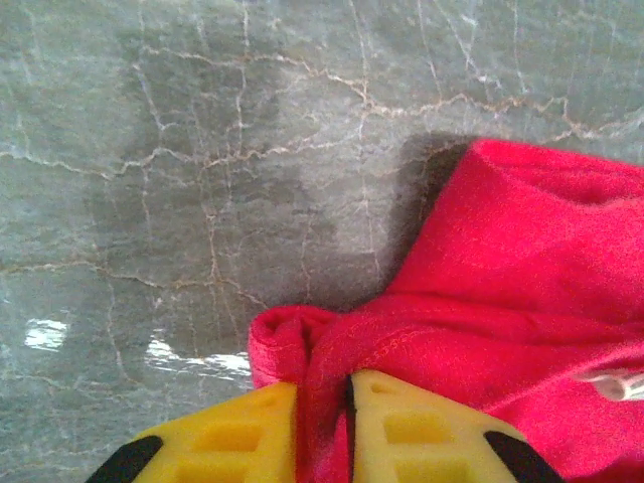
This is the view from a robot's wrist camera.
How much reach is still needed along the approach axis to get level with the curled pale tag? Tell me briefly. The curled pale tag: 1.5 centimetres.
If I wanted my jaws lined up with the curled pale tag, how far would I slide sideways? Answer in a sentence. That's 8.4 centimetres right.
